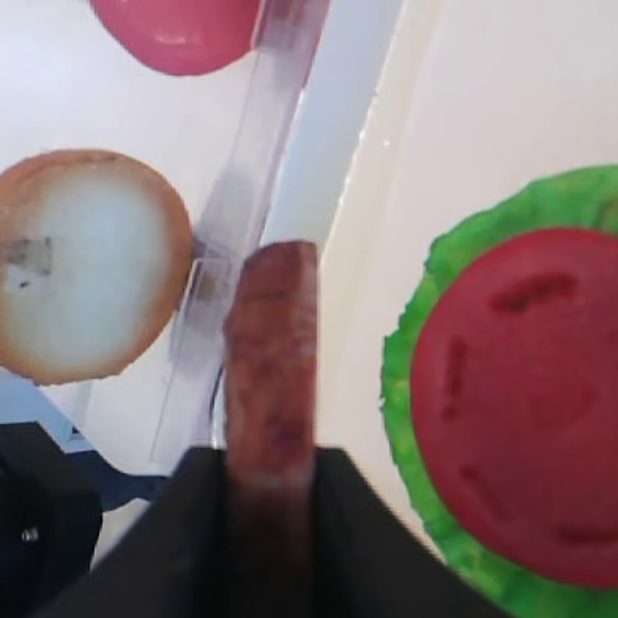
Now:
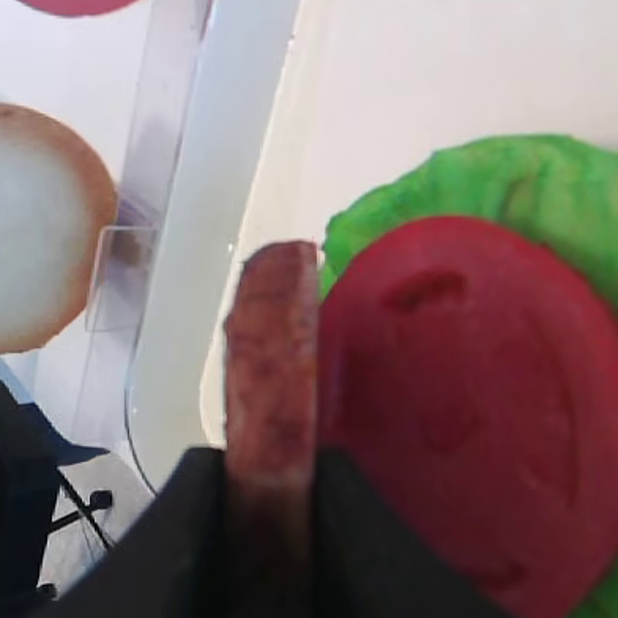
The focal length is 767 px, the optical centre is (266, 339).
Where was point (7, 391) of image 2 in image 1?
[44, 432]
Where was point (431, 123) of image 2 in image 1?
[512, 163]
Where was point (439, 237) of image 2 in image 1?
[547, 246]
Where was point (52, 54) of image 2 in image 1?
[118, 114]
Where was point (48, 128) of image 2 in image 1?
[142, 173]
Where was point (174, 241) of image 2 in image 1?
hidden
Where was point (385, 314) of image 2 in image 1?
[494, 315]
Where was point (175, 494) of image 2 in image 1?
on the gripper
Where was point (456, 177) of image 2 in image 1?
[554, 200]
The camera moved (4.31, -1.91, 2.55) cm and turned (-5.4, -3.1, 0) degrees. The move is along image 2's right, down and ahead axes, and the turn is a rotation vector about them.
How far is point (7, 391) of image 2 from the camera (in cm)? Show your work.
In image 1: (44, 432)
Lens distortion: small
Corrected for the turn = (44, 432) rotated by (5.4, 3.1, 0) degrees = (90, 358)
Shift in x = 90 - 7 = 83 px
Pixels from centre = 90 - 266 = -176 px
Depth = (focal length * move right - pixels from centre * move ahead) / shift = (767 * 4.31 - (-176) * 2.55) / 83 = (3305.77 - (-448.8)) / 83 = 3754.57 / 83 = 45.2 cm
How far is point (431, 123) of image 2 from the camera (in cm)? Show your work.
In image 1: (512, 163)
Lens distortion: small
Corrected for the turn = (512, 163) rotated by (5.4, 3.1, 0) degrees = (566, 81)
Shift in x = 566 - 431 = 135 px
Pixels from centre = 566 - 266 = 300 px
Depth = (focal length * move right - pixels from centre * move ahead) / shift = (767 * 4.31 - 300 * 2.55) / 135 = (3305.77 - 765) / 135 = 2540.77 / 135 = 18.8 cm
